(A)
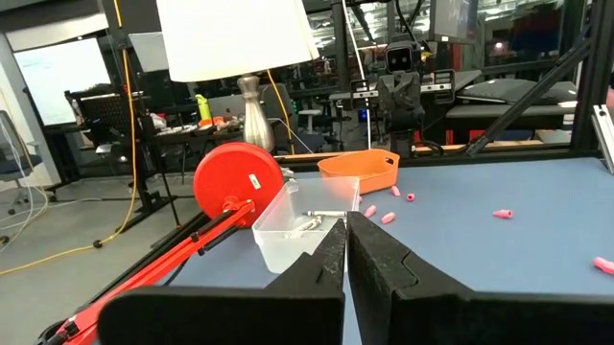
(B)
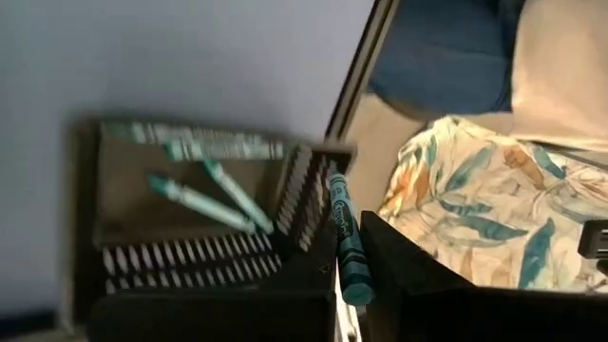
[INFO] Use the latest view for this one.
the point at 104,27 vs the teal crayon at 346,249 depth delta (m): 0.06
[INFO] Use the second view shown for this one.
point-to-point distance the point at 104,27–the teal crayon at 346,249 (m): 0.15
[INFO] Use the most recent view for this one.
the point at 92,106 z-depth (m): 0.16
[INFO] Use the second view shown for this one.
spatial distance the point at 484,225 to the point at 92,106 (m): 1.68
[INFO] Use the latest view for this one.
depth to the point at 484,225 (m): 1.49
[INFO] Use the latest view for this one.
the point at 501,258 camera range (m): 1.40
